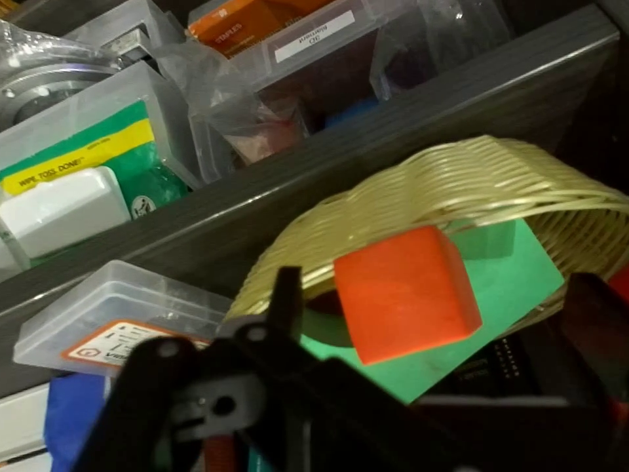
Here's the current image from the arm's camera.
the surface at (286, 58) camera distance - 17 inches
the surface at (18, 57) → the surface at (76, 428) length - 14 inches
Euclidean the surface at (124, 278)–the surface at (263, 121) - 8 inches
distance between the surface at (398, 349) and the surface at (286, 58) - 14 inches
